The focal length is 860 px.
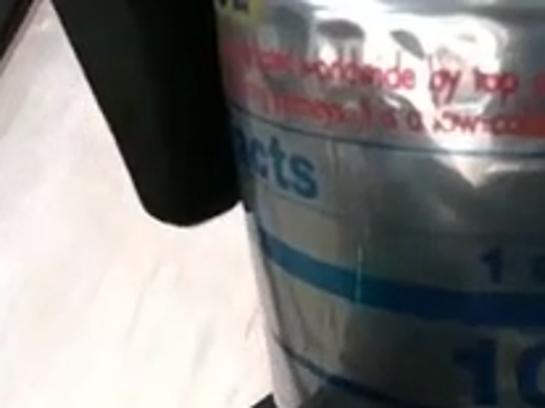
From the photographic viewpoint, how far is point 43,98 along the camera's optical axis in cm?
43.1

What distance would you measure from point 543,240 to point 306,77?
0.019 metres

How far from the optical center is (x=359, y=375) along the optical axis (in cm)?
6.3

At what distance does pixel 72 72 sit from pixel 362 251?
15.67 inches

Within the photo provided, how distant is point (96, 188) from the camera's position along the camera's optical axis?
1.301 ft

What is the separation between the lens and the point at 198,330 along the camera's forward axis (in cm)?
35.0

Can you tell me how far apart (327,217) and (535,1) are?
0.021m

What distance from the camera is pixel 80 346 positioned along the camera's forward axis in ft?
1.158

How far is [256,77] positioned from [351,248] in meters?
0.014

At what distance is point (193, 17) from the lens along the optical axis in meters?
0.074

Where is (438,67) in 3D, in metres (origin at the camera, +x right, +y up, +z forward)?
(0.010, 0.008, 0.050)

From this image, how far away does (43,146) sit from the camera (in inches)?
16.31

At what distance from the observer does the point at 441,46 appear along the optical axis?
50 millimetres

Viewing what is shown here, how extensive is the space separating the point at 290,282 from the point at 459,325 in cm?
1.5

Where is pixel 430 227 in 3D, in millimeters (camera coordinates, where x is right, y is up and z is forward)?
(10, -2, 55)

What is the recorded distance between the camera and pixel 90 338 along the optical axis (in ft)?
1.163

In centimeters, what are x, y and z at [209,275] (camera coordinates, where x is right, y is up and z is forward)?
(-2.5, -3.0, 36.3)
